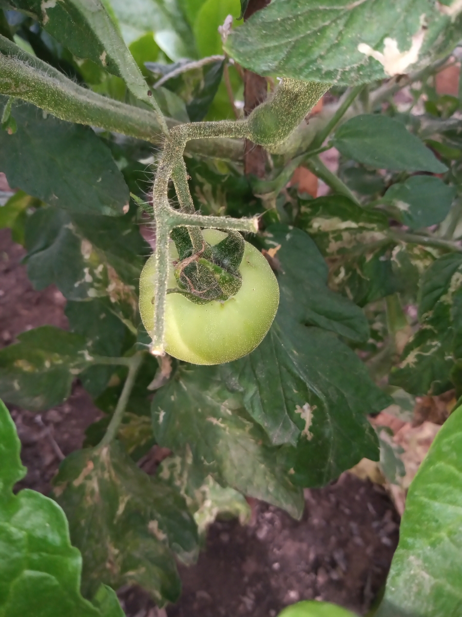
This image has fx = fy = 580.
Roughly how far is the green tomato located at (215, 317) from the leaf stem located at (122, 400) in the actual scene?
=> 130 mm
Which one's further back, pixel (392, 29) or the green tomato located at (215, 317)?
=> The green tomato located at (215, 317) is further away.
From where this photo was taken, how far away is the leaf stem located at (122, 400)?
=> It's about 310 mm away.
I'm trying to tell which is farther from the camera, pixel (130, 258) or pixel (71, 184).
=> Probably pixel (130, 258).
